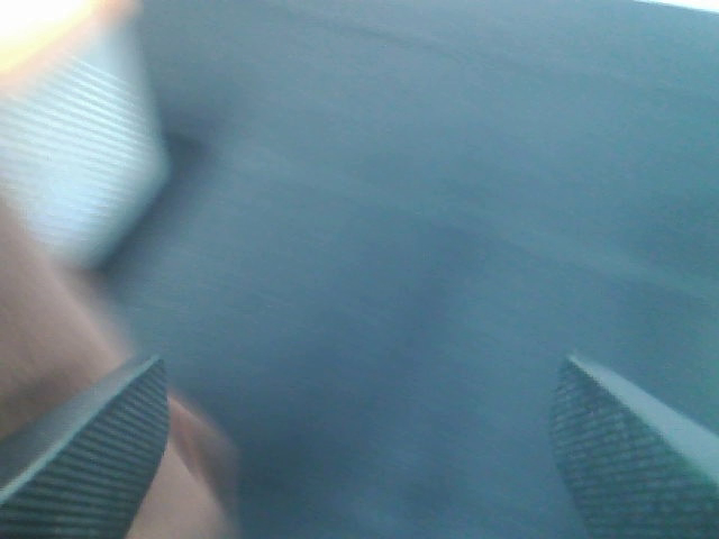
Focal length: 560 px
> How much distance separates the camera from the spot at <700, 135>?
55.6 cm
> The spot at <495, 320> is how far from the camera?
41.7 cm
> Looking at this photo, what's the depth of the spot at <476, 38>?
65.4 cm
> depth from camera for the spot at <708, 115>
57.6 cm
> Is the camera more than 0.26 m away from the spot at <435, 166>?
yes
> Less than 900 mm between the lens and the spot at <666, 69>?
yes
